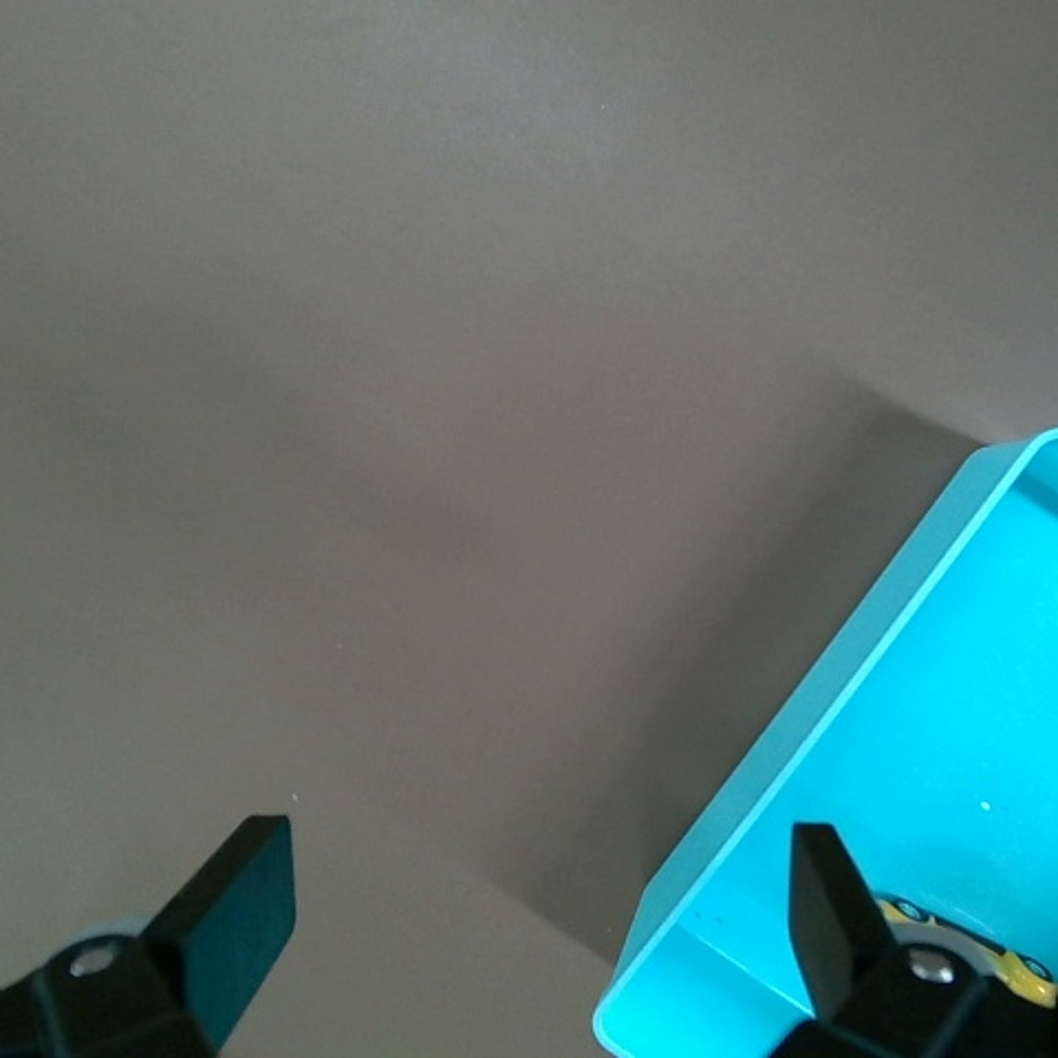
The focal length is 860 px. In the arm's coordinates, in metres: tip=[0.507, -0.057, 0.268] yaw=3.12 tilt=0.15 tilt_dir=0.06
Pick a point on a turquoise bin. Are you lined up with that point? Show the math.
Turquoise bin: pixel (1048, 728)
Going straight down, the gripper lands at: (661, 581)
Offset right in the image ≈ 0.190 m
Offset up in the image ≈ -0.072 m
Image right, in the arm's axes = (cos(yaw), sin(yaw)) = (cos(3.12), sin(3.12)) = (-1.000, 0.022)
Image up, in the arm's axes = (-sin(yaw), cos(yaw)) = (-0.022, -1.000)
Move = offset right · image right + offset up · image up = 0.190 · (-1.000, 0.022) + (-0.072) · (-0.022, -1.000) = (-0.188, 0.076) m
Target = tip + move = (0.507, -0.057) + (-0.188, 0.076) = (0.319, 0.019) m
Length of the move = √((-0.188)² + 0.076²) = 0.203 m
Lined up (within 0.02 m)? 0.203 ≥ 0.02, so no
